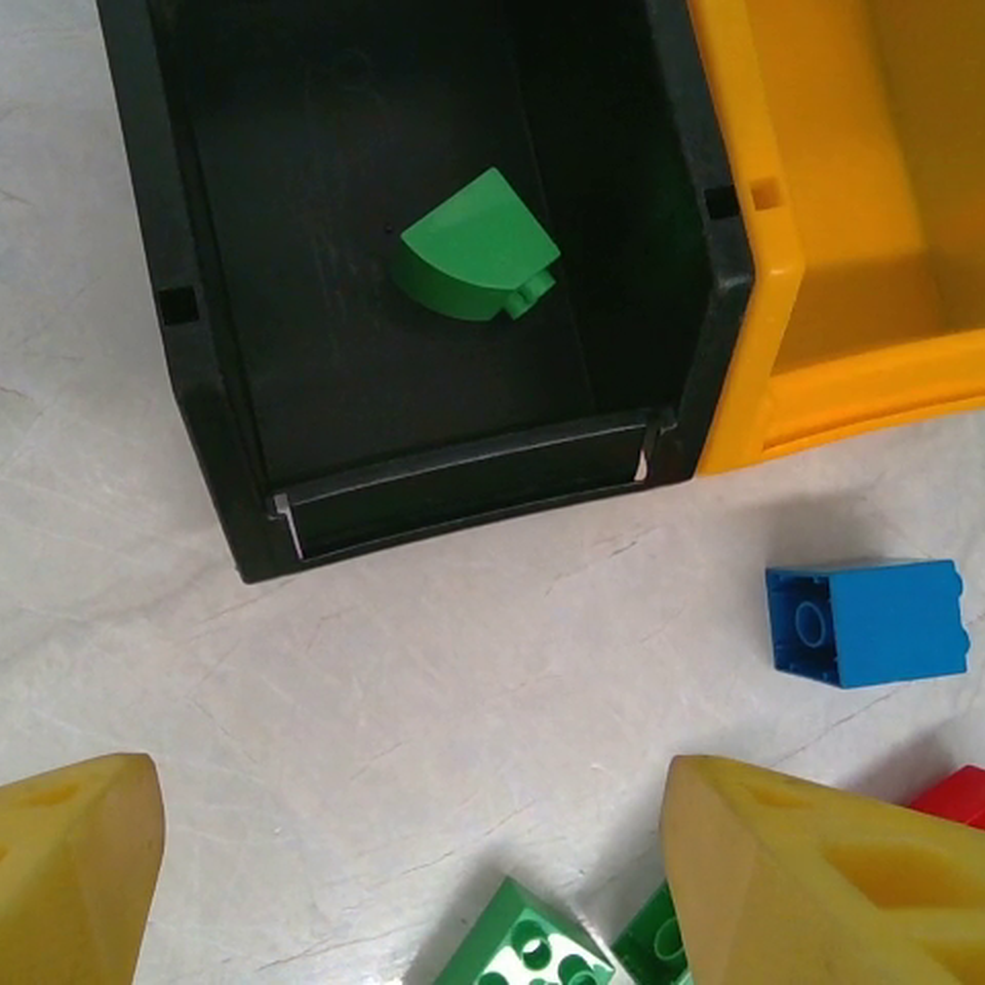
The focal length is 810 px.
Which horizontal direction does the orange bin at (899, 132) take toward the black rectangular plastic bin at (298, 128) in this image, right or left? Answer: Left
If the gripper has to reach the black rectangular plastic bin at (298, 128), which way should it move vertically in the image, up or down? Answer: Up
